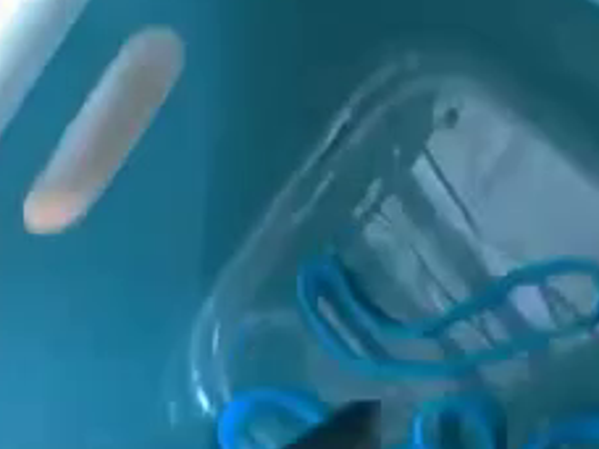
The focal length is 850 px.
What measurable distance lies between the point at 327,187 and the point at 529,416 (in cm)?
7.6

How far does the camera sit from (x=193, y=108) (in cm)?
18.9

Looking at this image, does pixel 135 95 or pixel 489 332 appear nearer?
pixel 135 95

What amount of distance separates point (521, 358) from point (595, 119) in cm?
5.9

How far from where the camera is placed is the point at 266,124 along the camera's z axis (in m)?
0.20

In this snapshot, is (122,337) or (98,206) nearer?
(98,206)

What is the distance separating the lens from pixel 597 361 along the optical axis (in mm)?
187

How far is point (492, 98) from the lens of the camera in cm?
20.1

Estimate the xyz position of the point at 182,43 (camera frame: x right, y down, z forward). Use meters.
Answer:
(-0.021, -0.035, 0.176)

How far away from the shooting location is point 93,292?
0.20 meters

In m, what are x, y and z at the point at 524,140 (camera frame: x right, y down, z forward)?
(0.053, -0.020, 0.198)

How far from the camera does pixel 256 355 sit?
226mm

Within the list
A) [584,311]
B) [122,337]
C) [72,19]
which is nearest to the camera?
[72,19]

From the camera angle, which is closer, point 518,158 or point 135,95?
point 135,95

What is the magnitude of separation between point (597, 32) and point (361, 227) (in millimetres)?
97

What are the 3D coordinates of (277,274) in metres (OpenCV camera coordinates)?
(-0.005, 0.013, 0.225)

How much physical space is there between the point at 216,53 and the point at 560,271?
89 millimetres

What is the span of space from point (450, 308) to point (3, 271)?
96 mm

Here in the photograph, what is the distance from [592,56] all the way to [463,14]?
4.3 centimetres

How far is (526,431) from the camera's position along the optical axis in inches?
7.59

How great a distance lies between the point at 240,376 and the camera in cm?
22.8

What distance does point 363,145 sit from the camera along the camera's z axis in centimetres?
21.5

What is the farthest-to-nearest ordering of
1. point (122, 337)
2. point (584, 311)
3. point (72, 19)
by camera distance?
point (122, 337) > point (584, 311) > point (72, 19)
